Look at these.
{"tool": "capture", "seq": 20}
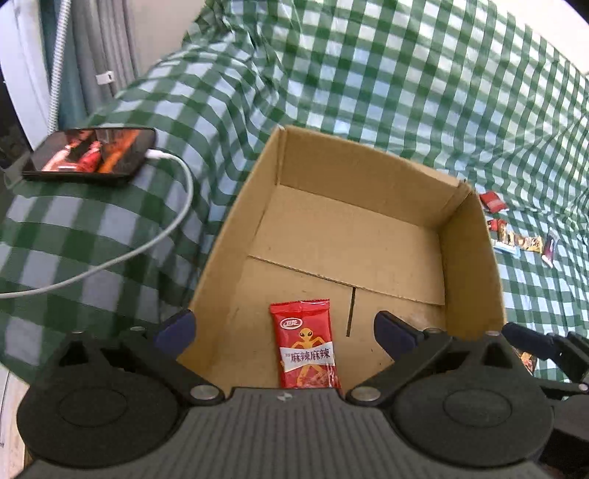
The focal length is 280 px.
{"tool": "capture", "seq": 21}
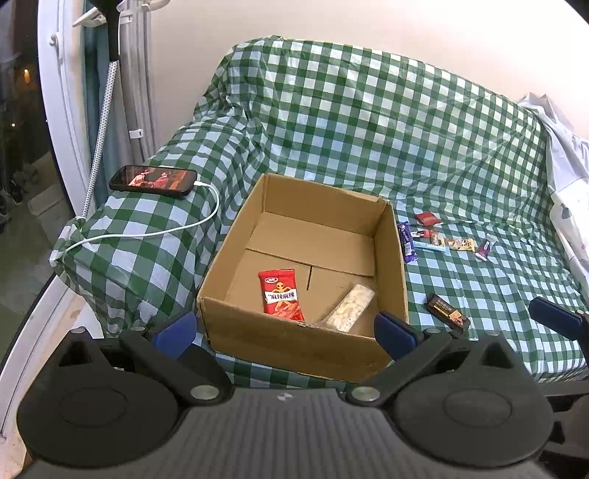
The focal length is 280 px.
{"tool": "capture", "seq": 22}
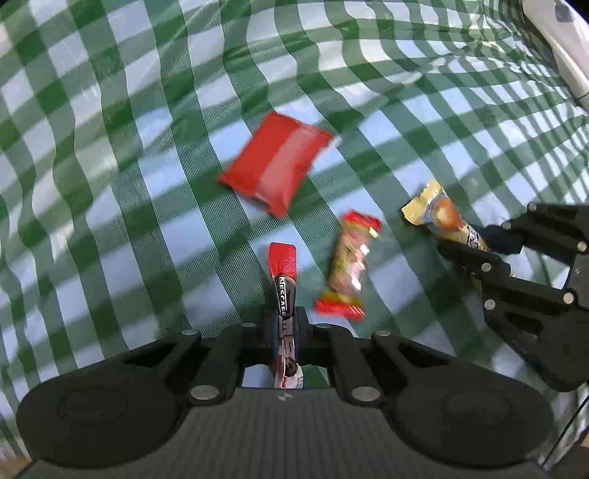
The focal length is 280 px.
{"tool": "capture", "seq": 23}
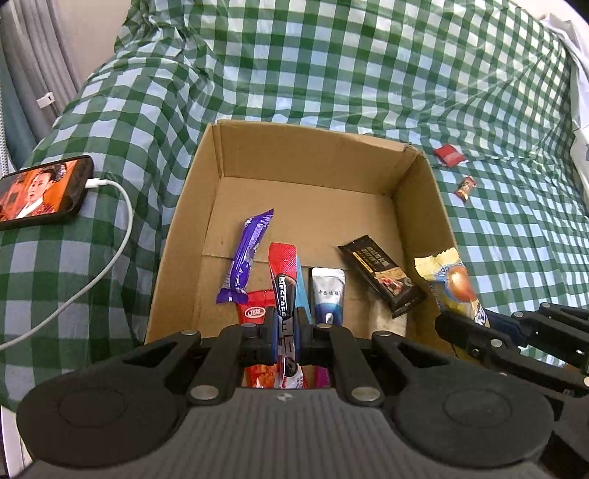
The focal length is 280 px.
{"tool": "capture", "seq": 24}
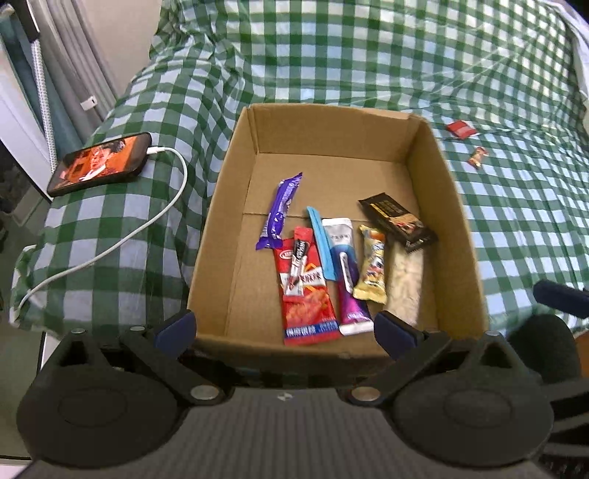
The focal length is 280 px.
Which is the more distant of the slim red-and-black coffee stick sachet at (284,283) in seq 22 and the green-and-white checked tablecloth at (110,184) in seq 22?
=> The green-and-white checked tablecloth
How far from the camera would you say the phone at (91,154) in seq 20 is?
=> ~20.5 cm
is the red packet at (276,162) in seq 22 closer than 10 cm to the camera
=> No
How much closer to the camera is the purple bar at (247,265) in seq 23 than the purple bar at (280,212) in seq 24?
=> 6.1 cm
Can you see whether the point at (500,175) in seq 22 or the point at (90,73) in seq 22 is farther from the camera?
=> The point at (500,175) in seq 22
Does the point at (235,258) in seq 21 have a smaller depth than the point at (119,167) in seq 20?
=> No
